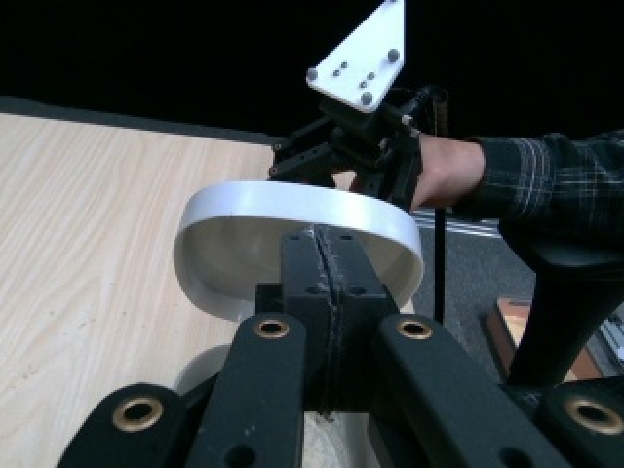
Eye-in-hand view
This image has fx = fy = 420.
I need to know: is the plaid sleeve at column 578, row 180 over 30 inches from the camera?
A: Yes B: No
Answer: B
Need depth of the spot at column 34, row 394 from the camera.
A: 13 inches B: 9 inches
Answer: B
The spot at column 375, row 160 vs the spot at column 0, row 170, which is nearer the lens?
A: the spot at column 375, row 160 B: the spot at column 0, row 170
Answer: A
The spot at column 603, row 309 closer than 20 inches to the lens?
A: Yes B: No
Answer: A
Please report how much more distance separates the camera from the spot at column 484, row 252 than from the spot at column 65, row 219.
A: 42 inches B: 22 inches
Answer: A
